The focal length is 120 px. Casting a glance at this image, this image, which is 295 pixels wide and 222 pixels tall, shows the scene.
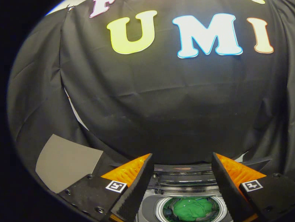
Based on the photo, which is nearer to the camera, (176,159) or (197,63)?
(197,63)

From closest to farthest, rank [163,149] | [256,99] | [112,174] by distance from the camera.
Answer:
[112,174] < [256,99] < [163,149]

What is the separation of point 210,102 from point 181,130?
31.0 centimetres

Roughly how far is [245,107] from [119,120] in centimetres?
90.7

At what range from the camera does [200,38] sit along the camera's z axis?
19.04 inches

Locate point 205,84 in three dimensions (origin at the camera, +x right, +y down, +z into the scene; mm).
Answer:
(315, -174, 601)

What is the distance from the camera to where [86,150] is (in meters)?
0.315

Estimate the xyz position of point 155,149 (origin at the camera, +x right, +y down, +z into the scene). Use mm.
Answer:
(51, 373, 1005)

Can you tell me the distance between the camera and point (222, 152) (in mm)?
858

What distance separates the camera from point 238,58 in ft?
1.516

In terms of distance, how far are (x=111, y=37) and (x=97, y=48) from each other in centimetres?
11.9

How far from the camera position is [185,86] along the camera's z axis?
0.647m

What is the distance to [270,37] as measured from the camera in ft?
0.964

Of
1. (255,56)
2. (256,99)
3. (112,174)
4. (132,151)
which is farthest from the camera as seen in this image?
(132,151)

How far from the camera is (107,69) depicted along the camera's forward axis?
2.396 feet

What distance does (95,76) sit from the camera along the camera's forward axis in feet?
2.524

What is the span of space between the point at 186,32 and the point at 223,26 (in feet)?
0.695

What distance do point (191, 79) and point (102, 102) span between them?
641 mm

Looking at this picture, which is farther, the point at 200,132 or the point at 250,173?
the point at 200,132

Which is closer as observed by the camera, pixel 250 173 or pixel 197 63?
pixel 250 173

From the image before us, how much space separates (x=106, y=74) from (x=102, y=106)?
26.4 cm

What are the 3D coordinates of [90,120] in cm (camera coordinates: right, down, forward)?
(-50.3, 9.0, 95.9)

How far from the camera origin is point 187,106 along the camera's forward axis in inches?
27.66
